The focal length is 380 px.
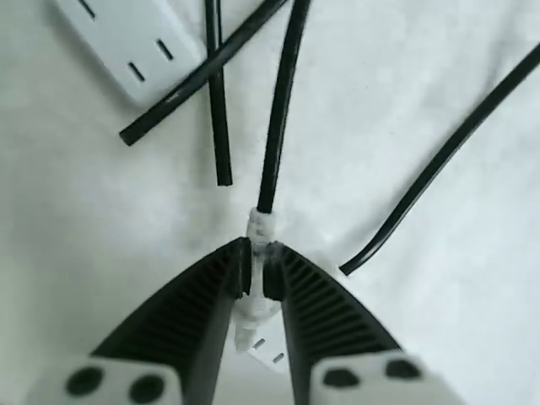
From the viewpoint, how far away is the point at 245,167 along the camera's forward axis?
0.16m

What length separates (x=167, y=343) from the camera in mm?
86

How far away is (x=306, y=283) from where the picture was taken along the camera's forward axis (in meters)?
0.11

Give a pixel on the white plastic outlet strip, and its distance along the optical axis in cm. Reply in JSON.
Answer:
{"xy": [127, 38], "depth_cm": 12.6}

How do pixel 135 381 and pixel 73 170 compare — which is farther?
pixel 73 170

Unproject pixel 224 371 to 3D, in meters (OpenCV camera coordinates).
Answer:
(-0.022, 0.094, 0.207)

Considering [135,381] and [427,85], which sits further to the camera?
[427,85]

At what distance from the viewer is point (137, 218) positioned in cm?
17.2

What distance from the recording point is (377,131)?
147mm

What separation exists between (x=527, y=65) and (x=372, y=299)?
11.2cm

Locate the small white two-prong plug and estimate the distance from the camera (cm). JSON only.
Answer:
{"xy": [262, 232], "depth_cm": 13.0}

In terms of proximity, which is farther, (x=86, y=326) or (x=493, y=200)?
(x=86, y=326)

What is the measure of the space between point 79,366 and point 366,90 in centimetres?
12.2

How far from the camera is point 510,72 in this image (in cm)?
13.4

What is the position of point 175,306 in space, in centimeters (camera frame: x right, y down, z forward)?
(-2.3, 2.8, 9.8)

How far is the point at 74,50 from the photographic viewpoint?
143mm

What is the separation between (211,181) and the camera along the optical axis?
162 mm

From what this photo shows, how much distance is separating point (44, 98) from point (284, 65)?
10.1 cm

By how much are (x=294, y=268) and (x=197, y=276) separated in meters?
0.03
